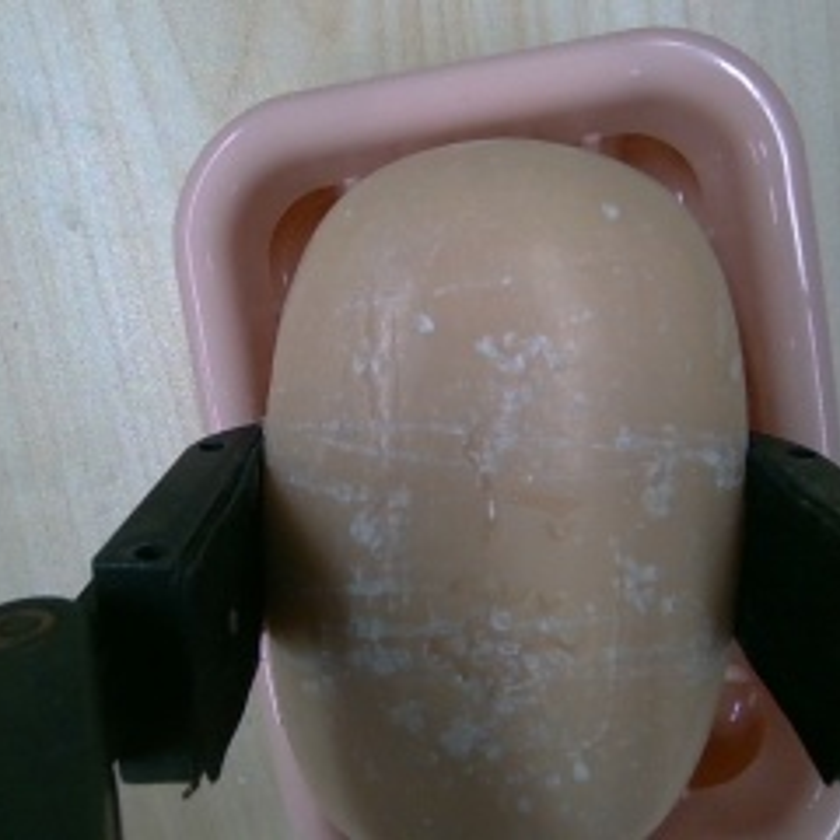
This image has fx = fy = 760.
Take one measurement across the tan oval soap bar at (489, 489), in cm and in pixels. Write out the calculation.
Actual size ~ 5.1 cm
Edges: (267, 489), (740, 489)
Apparent size = 740 - 267 = 473 px
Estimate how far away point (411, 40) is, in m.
0.13
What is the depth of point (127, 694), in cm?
6.8
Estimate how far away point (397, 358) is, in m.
0.07
